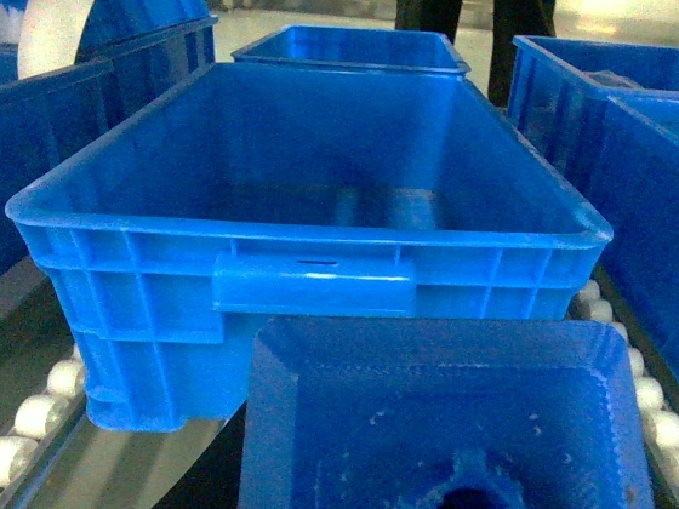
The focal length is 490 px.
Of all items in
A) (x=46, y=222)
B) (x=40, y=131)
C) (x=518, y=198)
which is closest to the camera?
(x=46, y=222)

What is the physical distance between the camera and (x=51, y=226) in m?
0.24

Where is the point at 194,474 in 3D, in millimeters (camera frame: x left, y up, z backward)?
(20, -31, -69)

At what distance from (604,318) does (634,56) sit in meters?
0.71

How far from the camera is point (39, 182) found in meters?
0.28

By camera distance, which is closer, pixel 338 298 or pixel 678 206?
pixel 338 298

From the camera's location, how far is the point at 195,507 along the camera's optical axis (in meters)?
0.06

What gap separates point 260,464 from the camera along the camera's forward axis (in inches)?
2.53

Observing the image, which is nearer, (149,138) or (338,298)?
(338,298)

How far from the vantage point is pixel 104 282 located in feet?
0.88

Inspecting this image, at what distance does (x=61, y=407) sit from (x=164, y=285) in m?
0.18

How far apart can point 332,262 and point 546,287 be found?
0.12 meters

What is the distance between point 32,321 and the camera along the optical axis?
0.43m

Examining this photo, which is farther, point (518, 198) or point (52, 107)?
point (52, 107)

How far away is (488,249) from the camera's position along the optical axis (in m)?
0.24

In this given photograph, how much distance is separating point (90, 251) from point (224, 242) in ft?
0.23

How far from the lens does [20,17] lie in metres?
0.66

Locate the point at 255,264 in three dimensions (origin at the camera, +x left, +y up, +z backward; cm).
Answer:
(4.2, -0.5, -24.7)

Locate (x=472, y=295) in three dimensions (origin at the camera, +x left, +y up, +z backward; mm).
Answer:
(-72, -22, -262)

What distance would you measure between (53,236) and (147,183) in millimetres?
150

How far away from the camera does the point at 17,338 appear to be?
417 millimetres

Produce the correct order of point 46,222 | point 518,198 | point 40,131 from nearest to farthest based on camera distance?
1. point 46,222
2. point 518,198
3. point 40,131

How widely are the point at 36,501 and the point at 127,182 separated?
0.22m
